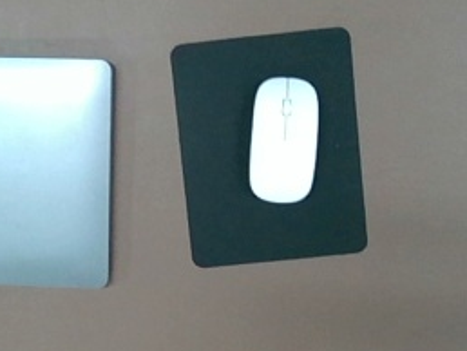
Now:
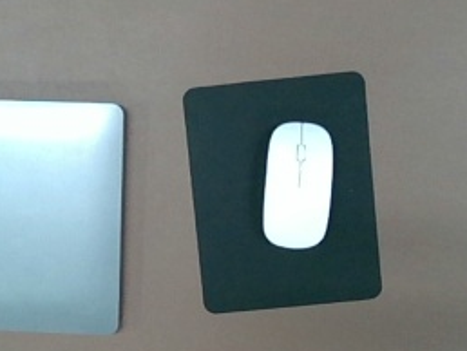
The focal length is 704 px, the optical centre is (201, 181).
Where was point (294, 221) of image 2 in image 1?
[280, 175]
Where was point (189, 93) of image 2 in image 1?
[176, 49]
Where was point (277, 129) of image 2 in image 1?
[263, 84]
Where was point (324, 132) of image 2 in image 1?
[310, 87]
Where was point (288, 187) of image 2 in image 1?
[274, 141]
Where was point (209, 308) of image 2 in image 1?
[197, 262]
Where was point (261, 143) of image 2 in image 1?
[247, 99]
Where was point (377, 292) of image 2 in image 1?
[362, 246]
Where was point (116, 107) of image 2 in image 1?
[105, 64]
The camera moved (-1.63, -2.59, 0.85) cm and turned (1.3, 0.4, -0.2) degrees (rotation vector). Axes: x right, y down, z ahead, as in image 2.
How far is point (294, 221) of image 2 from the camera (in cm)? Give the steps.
Same point in image 1: (280, 175)
Lens distortion: small
Corrected for the turn = (280, 175) rotated by (-1.3, -0.4, 0.2) degrees = (275, 191)
Disparity in y = 191 - 221 = -30 px
Pixels from centre = 191 - 181 = 10 px
Depth = (focal length × move down - pixels from centre × move ahead) / disparity = (704 × (-2.59) - 10 × 0.85) / (-30) = (-1823.36 - 8.5) / (-30) = -1831.86 / (-30) = 61.1 cm
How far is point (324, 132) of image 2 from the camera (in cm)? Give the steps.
Same point in image 1: (310, 87)
Lens distortion: small
Corrected for the turn = (310, 87) rotated by (-1.3, -0.4, 0.2) degrees = (305, 104)
Disparity in y = 104 - 132 = -28 px
Pixels from centre = 104 - 181 = -77 px
Depth = (focal length × move down - pixels from centre × move ahead) / disparity = (704 × (-2.59) - (-77) × 0.85) / (-28) = (-1823.36 - (-65.45)) / (-28) = -1757.91 / (-28) = 62.8 cm
